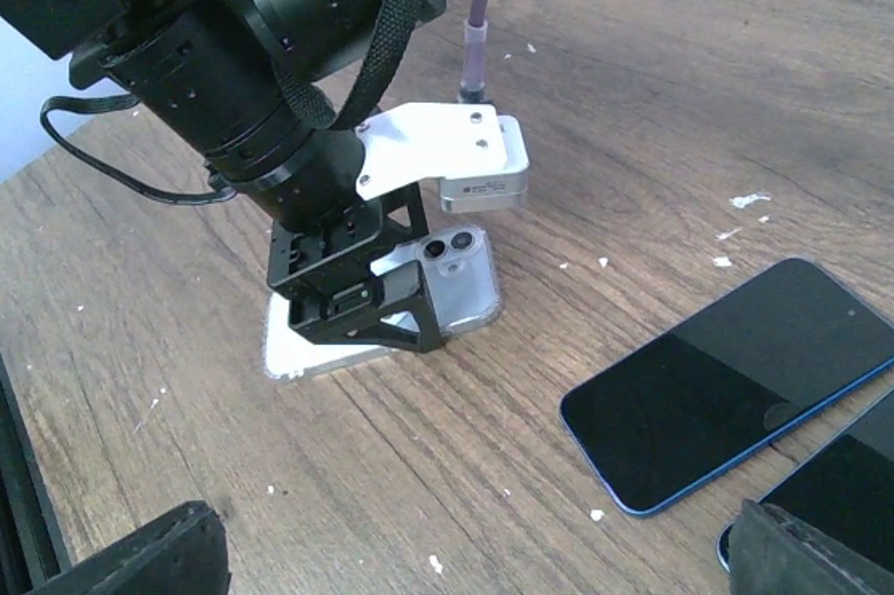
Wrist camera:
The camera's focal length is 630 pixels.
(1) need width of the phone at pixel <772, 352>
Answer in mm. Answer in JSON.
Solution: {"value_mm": 70}
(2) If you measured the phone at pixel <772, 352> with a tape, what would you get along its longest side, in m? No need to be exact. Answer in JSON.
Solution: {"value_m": 0.15}
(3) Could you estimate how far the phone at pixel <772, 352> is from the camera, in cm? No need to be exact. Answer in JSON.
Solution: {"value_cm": 29}
